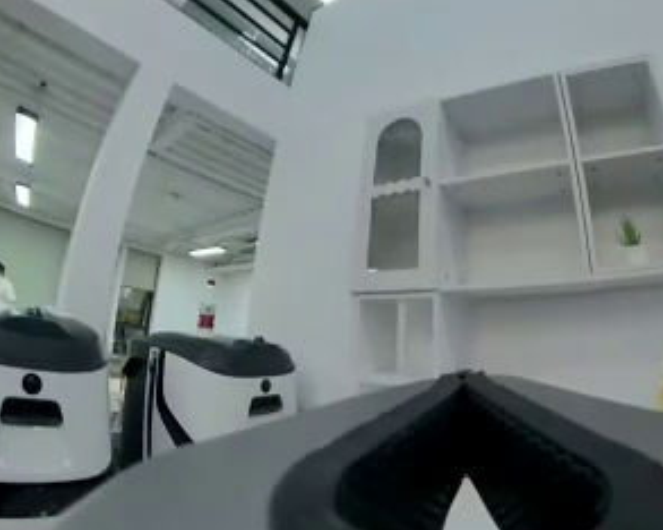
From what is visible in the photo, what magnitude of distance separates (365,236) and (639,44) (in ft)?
4.09

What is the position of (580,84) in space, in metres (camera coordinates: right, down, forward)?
(0.711, -0.531, 0.732)

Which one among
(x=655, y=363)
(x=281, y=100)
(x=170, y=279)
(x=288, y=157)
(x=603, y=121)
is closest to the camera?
(x=655, y=363)

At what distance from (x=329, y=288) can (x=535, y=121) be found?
1.13 m

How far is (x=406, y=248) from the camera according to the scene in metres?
0.99

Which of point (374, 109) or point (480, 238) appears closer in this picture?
point (480, 238)

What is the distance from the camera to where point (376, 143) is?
3.760 feet

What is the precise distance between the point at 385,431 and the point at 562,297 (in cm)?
104.6

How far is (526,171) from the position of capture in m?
0.79

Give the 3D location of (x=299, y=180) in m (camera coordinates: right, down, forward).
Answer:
(-0.192, -0.475, 1.975)

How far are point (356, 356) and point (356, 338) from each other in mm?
54

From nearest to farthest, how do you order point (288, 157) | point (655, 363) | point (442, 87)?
point (655, 363) → point (442, 87) → point (288, 157)

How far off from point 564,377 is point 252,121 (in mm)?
2219

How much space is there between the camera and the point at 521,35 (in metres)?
1.08

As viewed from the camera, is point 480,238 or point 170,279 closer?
point 480,238

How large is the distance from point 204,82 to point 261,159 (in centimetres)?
96.6

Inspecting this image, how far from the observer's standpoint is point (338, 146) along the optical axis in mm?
1779

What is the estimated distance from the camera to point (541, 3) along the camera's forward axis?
1032mm

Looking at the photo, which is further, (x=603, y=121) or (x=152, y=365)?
(x=152, y=365)

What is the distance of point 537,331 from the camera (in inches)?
36.36

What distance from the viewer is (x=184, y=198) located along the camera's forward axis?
4059 mm

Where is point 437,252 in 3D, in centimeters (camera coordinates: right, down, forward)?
(28.6, -2.9, 91.2)

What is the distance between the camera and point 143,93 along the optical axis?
1.72m
